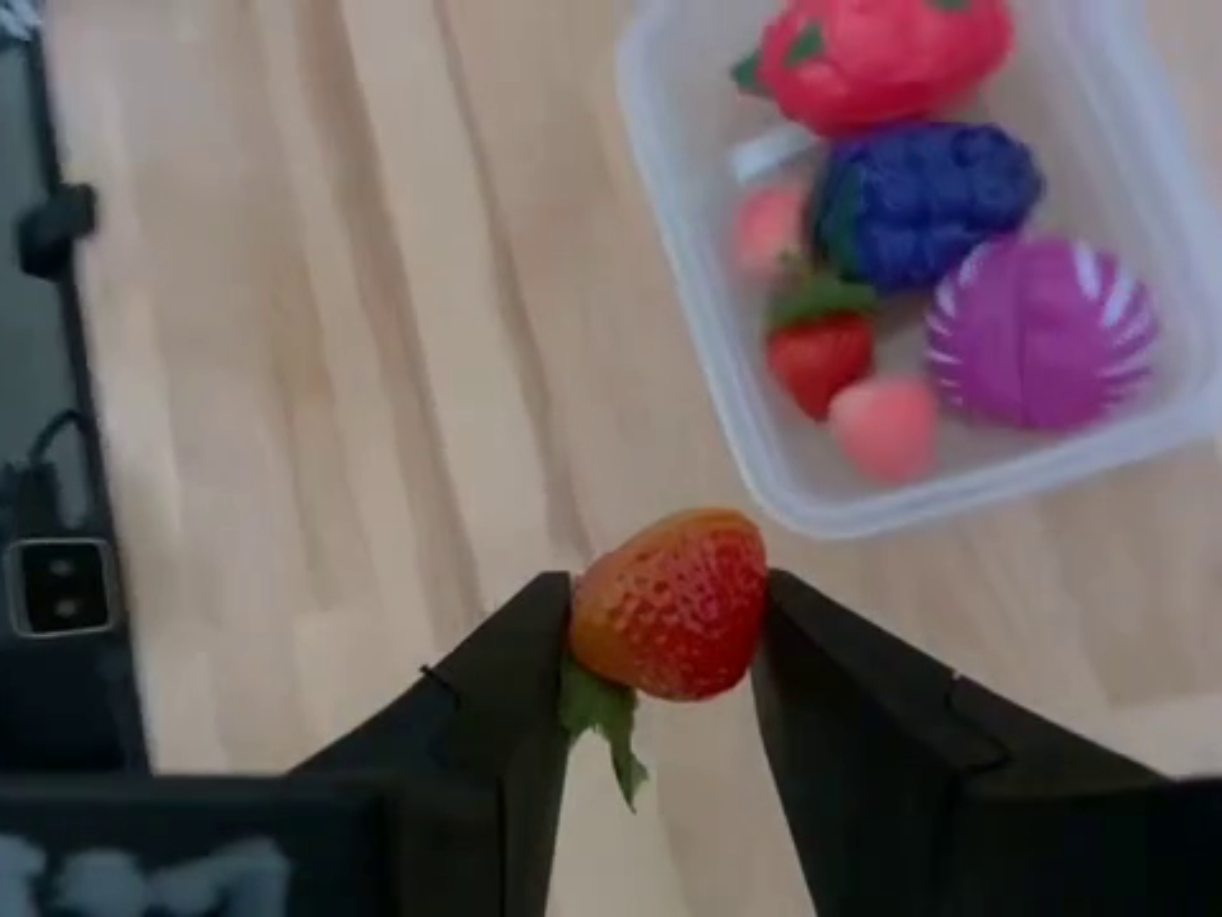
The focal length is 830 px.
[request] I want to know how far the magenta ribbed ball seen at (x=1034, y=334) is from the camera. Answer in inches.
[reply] 8.0 inches
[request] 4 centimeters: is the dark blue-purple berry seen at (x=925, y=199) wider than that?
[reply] yep
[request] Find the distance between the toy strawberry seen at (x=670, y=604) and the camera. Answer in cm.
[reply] 9.3 centimeters
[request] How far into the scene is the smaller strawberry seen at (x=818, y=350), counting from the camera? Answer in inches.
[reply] 9.3 inches
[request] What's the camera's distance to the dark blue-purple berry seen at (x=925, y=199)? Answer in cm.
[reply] 21.5 centimeters
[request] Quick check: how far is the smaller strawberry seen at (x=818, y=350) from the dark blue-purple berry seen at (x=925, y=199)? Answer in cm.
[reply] 4.8 centimeters
